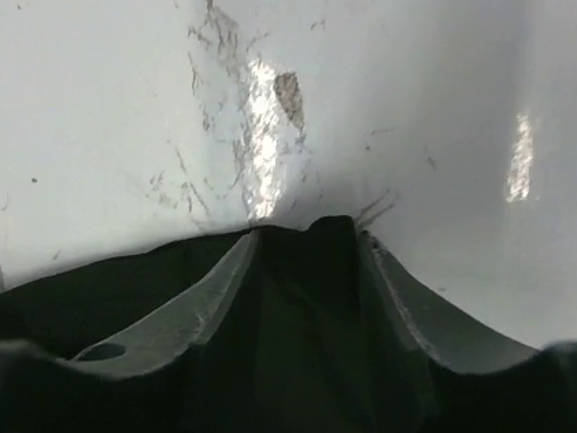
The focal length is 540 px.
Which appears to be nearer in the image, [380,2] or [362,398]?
[380,2]

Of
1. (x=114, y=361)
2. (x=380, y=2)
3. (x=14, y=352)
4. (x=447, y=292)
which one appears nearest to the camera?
(x=14, y=352)

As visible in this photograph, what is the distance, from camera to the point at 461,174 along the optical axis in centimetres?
13.7

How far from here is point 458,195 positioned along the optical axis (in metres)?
0.14

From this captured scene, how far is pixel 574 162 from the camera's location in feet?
0.42

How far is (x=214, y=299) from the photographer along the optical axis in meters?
0.10

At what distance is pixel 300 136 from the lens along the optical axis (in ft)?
0.48

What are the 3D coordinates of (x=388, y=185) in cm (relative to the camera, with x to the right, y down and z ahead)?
(2.7, -0.8, 14.4)

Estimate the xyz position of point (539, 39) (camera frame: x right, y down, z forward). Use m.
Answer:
(0.059, -0.042, 0.120)

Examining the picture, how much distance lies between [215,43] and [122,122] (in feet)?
0.13

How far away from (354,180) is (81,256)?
0.10 metres

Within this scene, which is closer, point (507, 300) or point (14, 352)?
point (14, 352)

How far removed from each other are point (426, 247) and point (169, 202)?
0.08m

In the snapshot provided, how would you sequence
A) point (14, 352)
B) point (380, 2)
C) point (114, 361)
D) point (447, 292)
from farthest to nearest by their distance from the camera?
point (447, 292)
point (380, 2)
point (114, 361)
point (14, 352)

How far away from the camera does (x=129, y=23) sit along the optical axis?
150mm

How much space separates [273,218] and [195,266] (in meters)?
0.03

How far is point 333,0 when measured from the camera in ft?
0.43

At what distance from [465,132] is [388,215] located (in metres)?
0.03

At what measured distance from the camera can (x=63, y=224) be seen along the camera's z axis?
0.18 meters

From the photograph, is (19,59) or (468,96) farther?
(19,59)

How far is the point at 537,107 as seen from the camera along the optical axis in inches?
4.96

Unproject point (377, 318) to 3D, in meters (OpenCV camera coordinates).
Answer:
(0.015, 0.017, 0.090)

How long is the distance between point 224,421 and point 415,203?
0.08m
